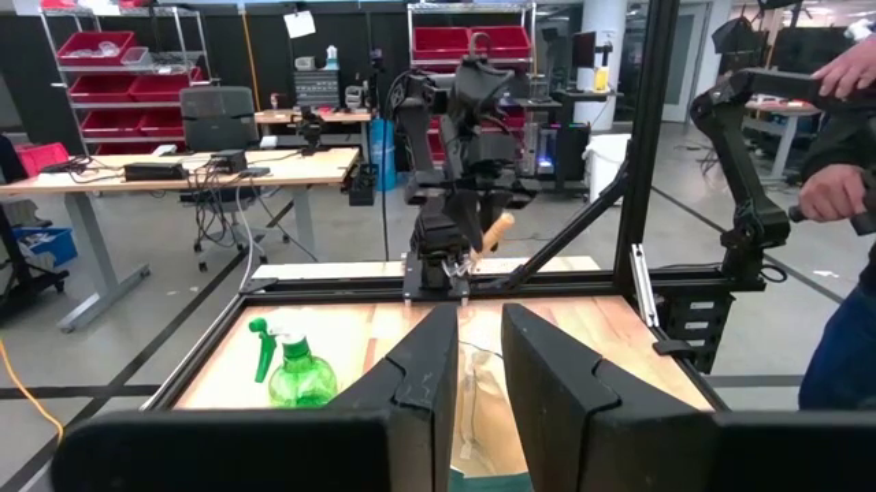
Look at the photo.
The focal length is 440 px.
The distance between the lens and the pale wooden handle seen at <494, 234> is 552 millimetres.
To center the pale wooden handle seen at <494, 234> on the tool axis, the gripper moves 54 millimetres to the right and 114 millimetres down.
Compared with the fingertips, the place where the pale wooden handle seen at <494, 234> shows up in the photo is higher.
